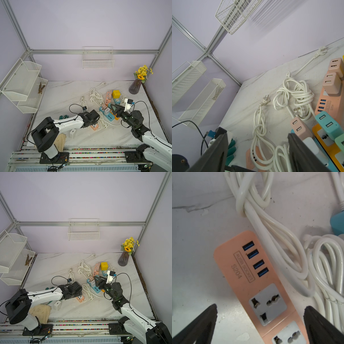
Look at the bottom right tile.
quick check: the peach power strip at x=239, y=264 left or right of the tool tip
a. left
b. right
a.

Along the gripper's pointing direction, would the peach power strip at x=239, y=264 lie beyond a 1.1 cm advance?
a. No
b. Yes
b.

